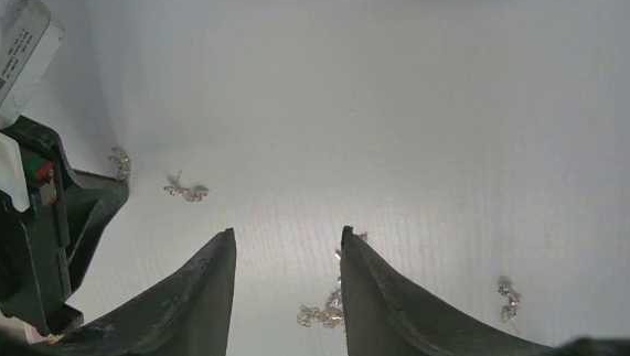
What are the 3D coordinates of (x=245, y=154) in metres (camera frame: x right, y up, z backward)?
(-0.039, 0.013, -0.264)

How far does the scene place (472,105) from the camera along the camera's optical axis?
22.7cm

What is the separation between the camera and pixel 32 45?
141 millimetres

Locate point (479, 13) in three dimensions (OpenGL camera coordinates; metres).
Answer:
(0.072, 0.072, -0.213)

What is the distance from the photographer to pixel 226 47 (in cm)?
24.5

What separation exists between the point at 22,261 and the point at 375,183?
0.543ft

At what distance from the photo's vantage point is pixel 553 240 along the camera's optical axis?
24.1 cm

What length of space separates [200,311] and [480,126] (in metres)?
0.181

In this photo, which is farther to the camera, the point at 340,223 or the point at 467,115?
the point at 340,223

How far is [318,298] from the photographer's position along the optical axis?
0.286 meters

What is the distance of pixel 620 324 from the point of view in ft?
0.813

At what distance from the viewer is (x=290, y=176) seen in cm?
26.2

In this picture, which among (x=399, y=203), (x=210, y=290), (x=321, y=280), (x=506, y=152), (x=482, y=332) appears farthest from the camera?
(x=321, y=280)

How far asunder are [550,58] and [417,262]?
0.120 metres

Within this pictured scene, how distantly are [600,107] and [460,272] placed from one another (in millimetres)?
105

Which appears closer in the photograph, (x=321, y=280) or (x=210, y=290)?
(x=210, y=290)

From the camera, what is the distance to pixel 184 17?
0.804ft

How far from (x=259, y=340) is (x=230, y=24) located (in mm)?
197

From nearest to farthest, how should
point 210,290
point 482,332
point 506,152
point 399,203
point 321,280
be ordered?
point 482,332 → point 210,290 → point 506,152 → point 399,203 → point 321,280

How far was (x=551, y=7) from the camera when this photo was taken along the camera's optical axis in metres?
0.206

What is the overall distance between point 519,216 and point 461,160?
0.133 ft

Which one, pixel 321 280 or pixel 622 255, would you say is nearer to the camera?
pixel 622 255

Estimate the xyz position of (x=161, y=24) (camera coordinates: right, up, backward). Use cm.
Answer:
(-8.1, 8.1, -24.9)
